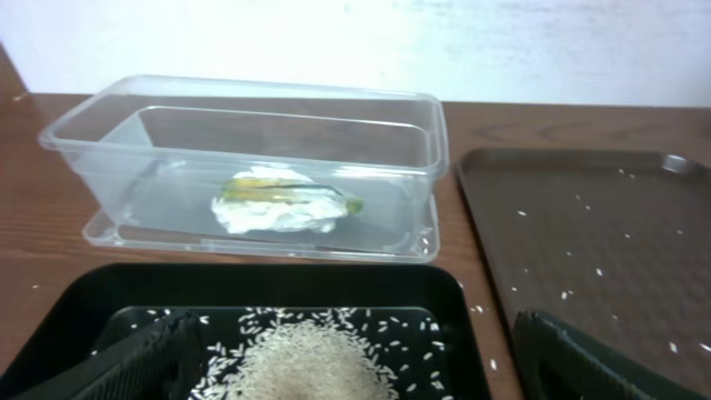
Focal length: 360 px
1. In this picture, how far from the camera is pixel (x=342, y=285) in inches?
11 inches
2. In this picture, how far from the camera is pixel (x=448, y=367) in inches?
10 inches
3. In this picture, how far from the camera is pixel (x=257, y=367) in inches?
9 inches
